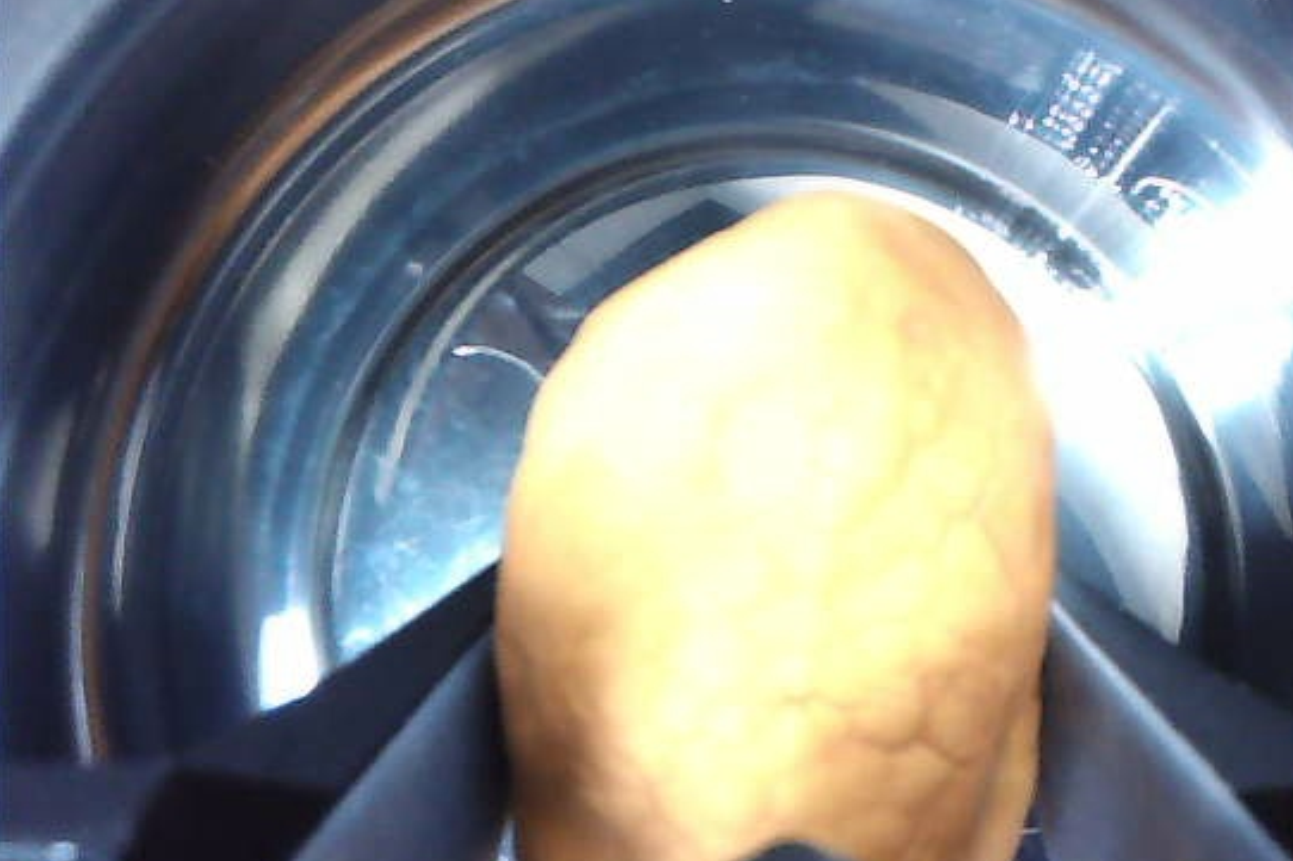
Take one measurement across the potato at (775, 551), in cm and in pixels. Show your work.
Physical size: about 5.7 cm
Opposite edges: (775, 203), (775, 843)
Size in the image = 843 - 203 = 640 px
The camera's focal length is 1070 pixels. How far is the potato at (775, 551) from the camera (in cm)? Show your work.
Depth = focal length * physical size / size in the image = 1070 * 5.7 / 640 = 9.5 cm
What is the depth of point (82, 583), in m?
0.15
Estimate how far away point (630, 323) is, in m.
0.10
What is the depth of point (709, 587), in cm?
9.0
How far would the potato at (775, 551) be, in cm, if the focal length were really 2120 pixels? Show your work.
Depth = focal length * physical size / size in the image = 2120 * 5.7 / 640 = 18.9 cm
